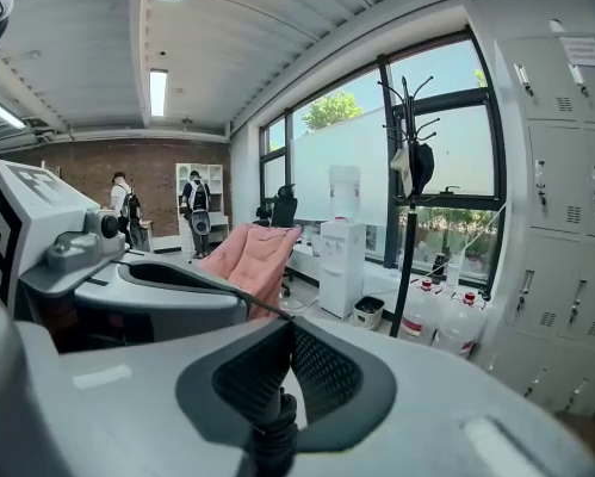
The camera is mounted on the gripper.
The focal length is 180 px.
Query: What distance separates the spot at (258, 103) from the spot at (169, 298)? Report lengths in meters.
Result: 3.36m
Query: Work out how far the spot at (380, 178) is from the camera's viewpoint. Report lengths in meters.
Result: 1.62m
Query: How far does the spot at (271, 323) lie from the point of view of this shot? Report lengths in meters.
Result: 0.10m
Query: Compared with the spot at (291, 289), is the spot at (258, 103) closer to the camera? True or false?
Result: false
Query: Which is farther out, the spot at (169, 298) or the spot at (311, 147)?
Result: the spot at (311, 147)
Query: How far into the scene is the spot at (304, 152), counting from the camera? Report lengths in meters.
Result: 2.39m
